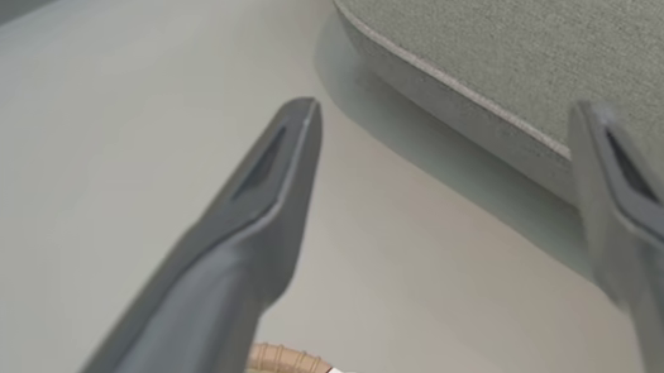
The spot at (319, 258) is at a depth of 45.5 cm.
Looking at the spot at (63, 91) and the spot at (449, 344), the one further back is the spot at (63, 91).
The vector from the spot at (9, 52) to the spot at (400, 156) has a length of 33.6 cm.
